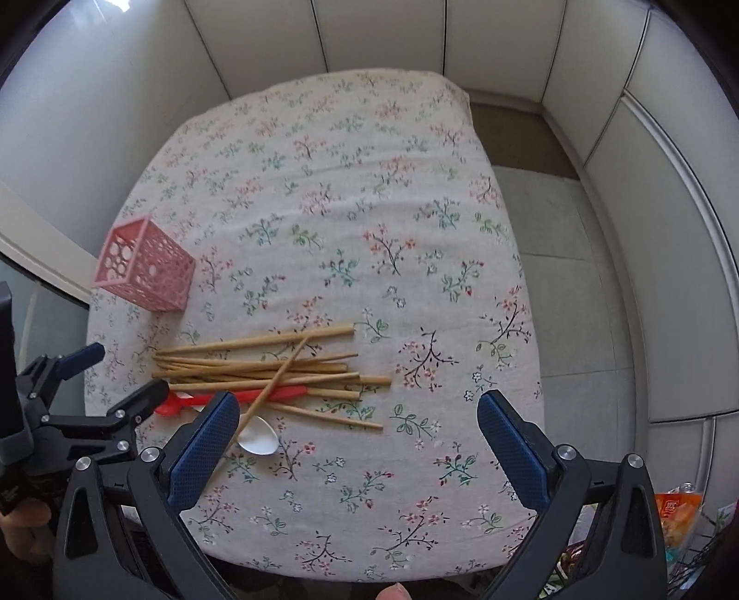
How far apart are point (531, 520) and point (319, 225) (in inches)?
15.14

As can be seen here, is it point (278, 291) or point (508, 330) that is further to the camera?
point (278, 291)

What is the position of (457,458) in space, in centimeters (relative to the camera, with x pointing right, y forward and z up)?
(8.4, 21.5, -12.9)

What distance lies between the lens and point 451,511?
0.654 ft

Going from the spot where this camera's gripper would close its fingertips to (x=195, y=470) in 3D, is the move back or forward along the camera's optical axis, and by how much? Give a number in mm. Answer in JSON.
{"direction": "back", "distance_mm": 57}

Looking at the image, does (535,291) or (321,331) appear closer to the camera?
(321,331)

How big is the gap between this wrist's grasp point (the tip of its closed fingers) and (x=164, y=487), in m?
0.095

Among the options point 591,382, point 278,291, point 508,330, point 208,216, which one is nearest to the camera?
point 508,330

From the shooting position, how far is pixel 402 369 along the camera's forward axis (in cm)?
24.6

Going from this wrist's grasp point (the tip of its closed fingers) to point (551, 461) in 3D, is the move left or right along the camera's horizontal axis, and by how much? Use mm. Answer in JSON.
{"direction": "right", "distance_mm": 57}

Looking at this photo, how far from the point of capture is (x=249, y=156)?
1.209 feet

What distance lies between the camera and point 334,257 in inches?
11.36

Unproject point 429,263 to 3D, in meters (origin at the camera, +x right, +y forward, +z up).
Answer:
(0.068, 0.274, 0.048)

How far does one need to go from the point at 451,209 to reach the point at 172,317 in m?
0.350

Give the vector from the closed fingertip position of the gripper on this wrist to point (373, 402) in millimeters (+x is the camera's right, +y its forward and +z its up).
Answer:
(10, 111, -43)

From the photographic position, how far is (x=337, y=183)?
0.325 m

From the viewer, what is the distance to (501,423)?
0.091 metres

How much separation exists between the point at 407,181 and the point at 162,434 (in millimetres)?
418

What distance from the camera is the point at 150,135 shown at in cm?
49.0

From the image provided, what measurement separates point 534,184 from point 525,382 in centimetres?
73.5

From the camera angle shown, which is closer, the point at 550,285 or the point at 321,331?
the point at 321,331

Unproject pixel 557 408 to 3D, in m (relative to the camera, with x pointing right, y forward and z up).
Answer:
(0.434, 0.490, -0.214)

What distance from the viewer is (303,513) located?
21.2cm

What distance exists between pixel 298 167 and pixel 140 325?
0.304 metres

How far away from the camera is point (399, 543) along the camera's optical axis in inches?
7.62

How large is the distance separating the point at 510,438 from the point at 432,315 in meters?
0.181

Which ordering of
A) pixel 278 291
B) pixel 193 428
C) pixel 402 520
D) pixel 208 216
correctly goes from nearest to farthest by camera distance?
pixel 193 428 → pixel 402 520 → pixel 278 291 → pixel 208 216
